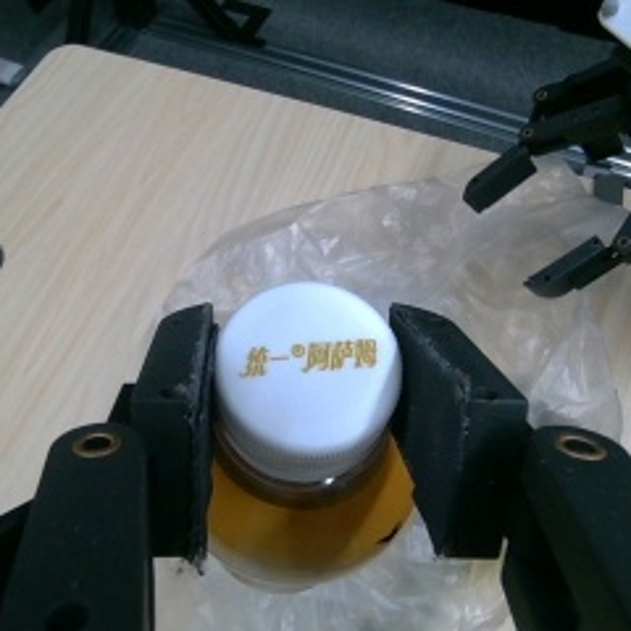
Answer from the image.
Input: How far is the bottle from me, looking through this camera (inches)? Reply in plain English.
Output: Maybe 3.6 in.
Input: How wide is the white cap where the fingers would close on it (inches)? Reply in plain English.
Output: 1.1 in or so.
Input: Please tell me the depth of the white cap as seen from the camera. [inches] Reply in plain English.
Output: 3.5 in from the camera.
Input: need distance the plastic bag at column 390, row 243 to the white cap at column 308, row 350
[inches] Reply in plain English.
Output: Straight line: 12.6 in.
